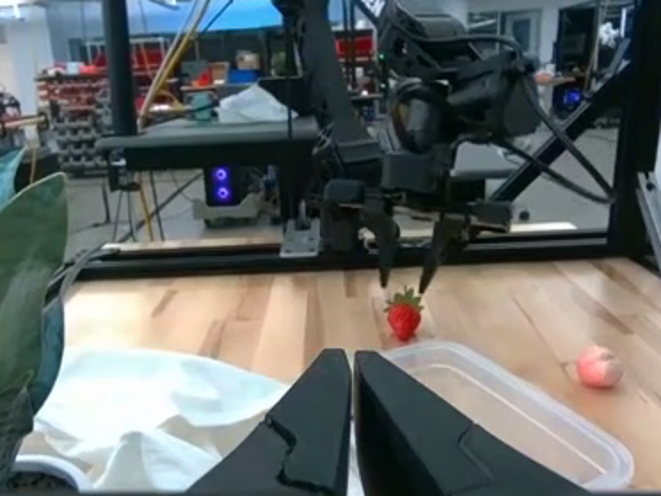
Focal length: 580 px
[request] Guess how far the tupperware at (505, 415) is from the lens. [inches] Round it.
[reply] 15 inches.
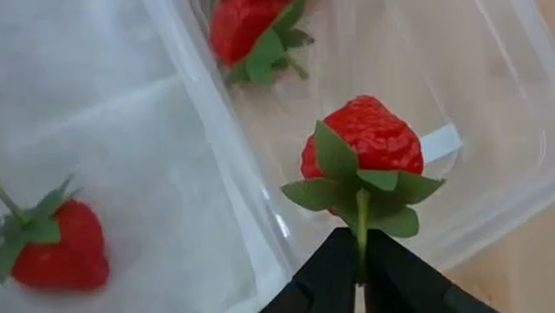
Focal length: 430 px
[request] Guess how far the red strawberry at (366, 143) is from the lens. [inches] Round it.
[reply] 4 inches.
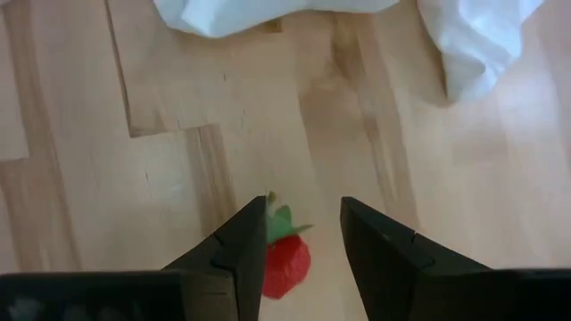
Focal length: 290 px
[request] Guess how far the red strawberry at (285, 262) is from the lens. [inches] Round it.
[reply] 6 inches.
